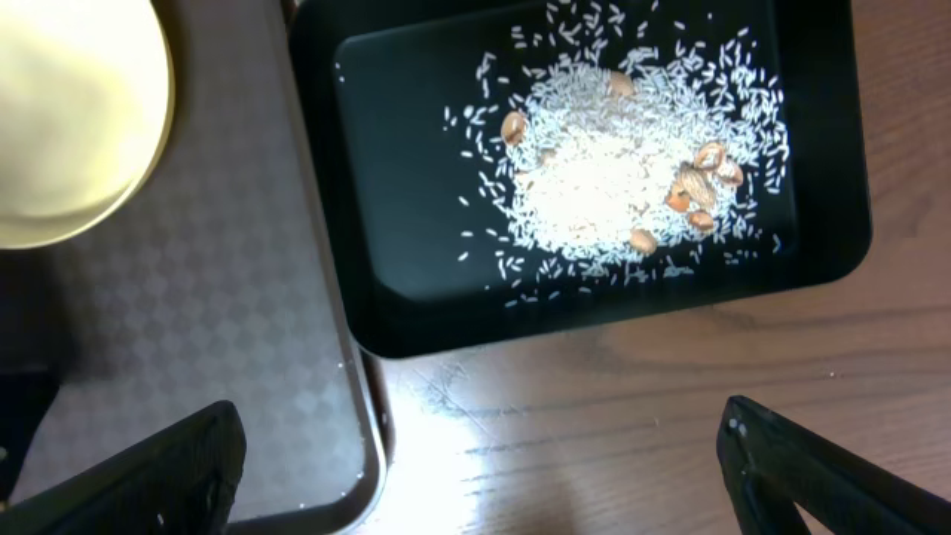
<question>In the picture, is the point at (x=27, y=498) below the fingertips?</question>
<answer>yes</answer>
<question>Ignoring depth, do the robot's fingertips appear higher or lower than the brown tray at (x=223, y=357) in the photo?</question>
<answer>lower</answer>
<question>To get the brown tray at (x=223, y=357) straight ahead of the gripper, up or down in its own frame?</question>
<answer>down</answer>
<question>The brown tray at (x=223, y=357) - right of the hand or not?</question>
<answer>no</answer>
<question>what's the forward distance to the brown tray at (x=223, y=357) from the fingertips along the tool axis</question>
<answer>0.168 meters</answer>
